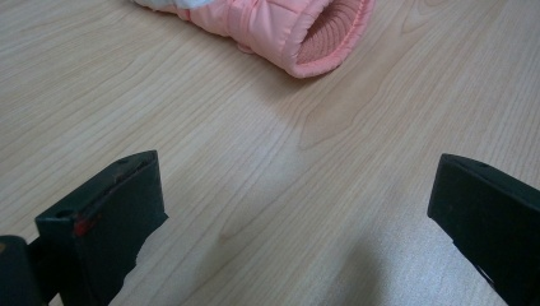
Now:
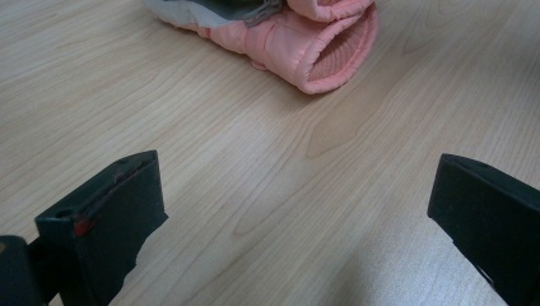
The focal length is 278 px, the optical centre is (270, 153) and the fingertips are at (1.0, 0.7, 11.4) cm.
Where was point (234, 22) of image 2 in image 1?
[215, 1]
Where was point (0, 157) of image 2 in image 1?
out of view
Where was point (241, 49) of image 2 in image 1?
[224, 30]
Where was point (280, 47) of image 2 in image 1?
[265, 26]
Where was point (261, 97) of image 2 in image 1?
[248, 83]
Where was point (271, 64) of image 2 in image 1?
[257, 46]
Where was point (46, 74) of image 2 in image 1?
[8, 61]
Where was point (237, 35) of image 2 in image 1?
[219, 14]
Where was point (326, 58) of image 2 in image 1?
[317, 37]
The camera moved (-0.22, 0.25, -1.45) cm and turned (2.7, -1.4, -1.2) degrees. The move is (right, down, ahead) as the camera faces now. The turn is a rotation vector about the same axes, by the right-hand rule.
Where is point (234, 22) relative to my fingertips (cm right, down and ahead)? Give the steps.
In image 1: (215, 1)
Lens distortion: small
With the camera's turn undone = (215, 1) rotated by (-2.7, 1.4, 1.2) degrees = (226, 17)
Shift in x = 226 - 234 = -8 px, too small to triangulate
Depth ≈ 19.7 cm
Right of the camera = (x - centre x) × depth / focal length = (234 - 270) × 19.7 / 278 = -2.6 cm
Down from the camera = (y - centre y) × depth / focal length = (22 - 153) × 19.7 / 278 = -9.3 cm
From the fingertips = (right, down, depth) - fingertips = (-2.6, -9.3, 19.7) - (1.0, 0.7, 11.4) = (-3.6, -10.0, 8.3) cm
If I closed now, would that point be between the fingertips? no
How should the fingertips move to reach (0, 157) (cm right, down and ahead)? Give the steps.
In image 1: out of view, so can't triangulate
Depth ≈ 16.3 cm
Right of the camera ≈ -16.0 cm
Down from the camera ≈ 0.2 cm
From the fingertips = (right, down, depth) - fingertips = (-16.0, 0.2, 16.3) - (1.0, 0.7, 11.4) = (-17.0, -0.5, 4.9) cm
If I closed now, would that point be between the fingertips? no
